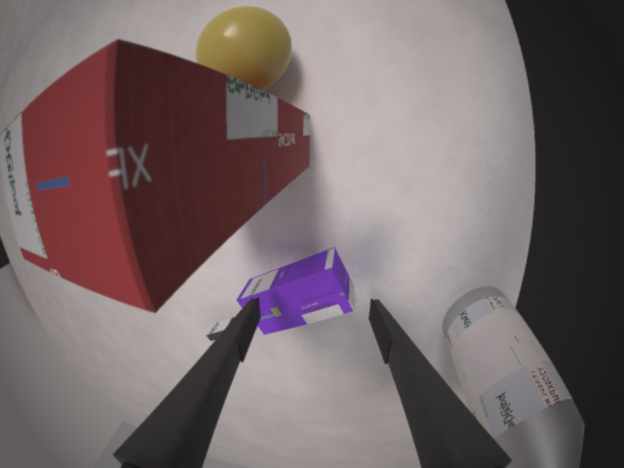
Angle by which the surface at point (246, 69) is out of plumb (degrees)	41
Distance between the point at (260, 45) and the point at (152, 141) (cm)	10.1
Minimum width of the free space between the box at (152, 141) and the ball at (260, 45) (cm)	1.1
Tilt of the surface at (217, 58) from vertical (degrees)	66
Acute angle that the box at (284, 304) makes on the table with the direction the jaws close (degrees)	27
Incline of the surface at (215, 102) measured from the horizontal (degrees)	90
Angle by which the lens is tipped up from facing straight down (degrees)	24
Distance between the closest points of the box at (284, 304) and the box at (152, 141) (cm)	5.8
